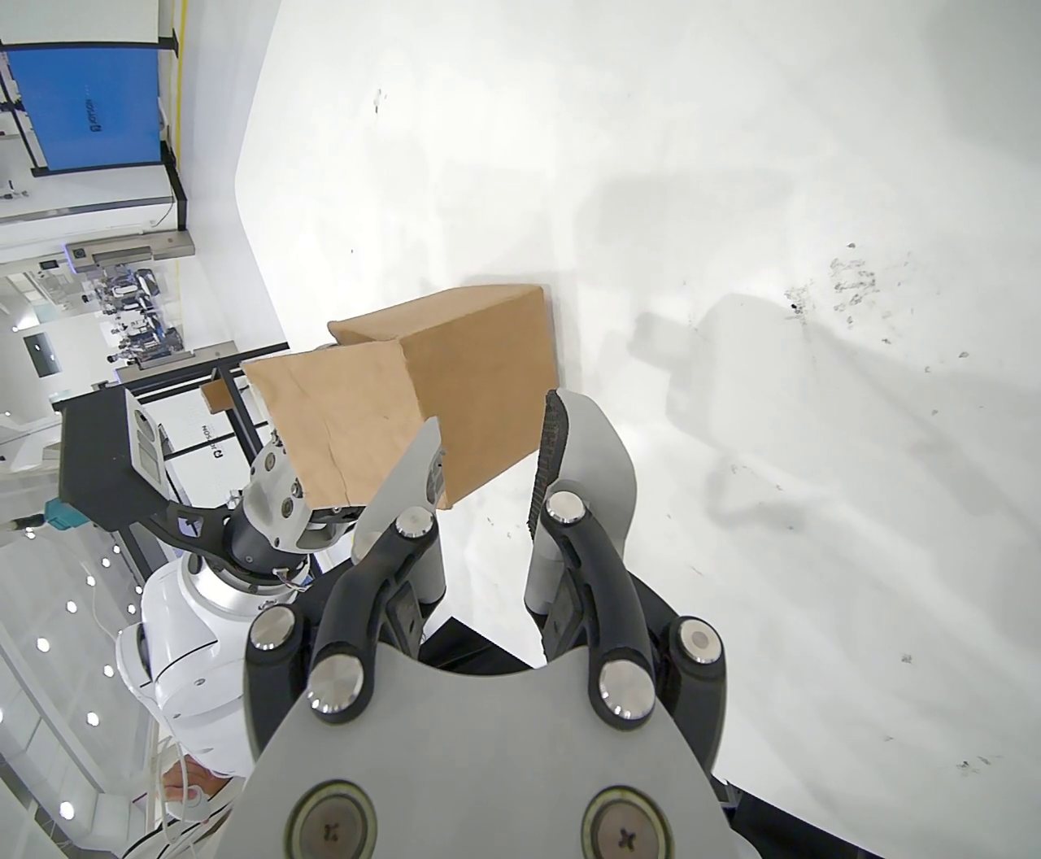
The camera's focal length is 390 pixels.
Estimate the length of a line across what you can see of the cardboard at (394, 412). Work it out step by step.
True size ≈ 13.9 cm
Endpoints: (285, 443), (556, 367)
Size in pixels = sqrt((556 - 285)^2 + (443 - 367)^2) = 281 px
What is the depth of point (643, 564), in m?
0.214
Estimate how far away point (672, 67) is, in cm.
12.0
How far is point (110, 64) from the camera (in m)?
2.382
